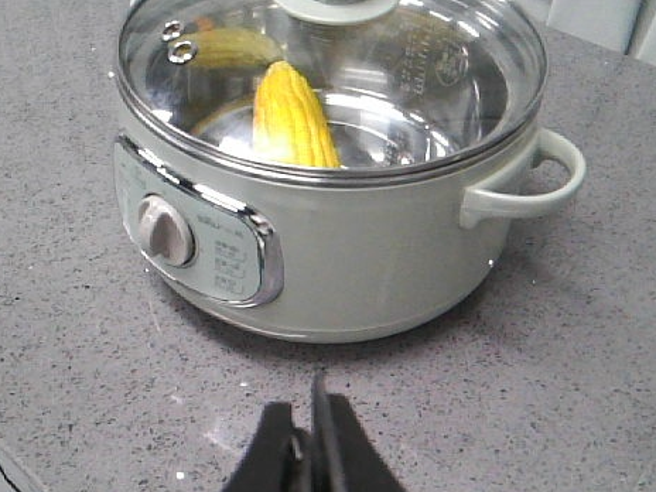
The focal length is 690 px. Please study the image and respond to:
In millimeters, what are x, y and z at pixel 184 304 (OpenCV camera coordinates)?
(-91, 37, 436)

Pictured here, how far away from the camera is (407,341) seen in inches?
16.77

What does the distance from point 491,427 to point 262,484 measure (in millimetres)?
325

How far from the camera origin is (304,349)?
41.6cm

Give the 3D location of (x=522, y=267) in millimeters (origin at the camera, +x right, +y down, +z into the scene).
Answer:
(131, 15, 479)

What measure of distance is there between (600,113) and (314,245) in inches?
15.38

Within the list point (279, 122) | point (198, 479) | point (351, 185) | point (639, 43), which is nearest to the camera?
point (351, 185)

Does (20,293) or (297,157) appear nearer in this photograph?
(297,157)

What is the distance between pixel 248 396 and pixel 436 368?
0.368 feet

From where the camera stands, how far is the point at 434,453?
37.2cm

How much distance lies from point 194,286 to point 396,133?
188 mm

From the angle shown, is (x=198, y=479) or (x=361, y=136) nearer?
(x=198, y=479)

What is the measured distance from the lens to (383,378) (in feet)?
1.33

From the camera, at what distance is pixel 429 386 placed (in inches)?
15.87

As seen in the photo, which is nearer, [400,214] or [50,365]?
[400,214]

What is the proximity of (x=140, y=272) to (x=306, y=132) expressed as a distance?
14.4cm

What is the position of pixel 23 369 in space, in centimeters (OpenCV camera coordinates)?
(-17.5, 7.1, 39.3)

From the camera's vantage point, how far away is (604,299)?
0.46 m

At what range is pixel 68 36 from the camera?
670mm

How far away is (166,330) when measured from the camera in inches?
16.54

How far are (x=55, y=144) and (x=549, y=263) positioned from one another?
38.3 centimetres

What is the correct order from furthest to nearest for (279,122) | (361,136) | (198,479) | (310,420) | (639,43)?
(639,43) > (361,136) > (279,122) > (198,479) > (310,420)

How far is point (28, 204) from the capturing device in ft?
1.62
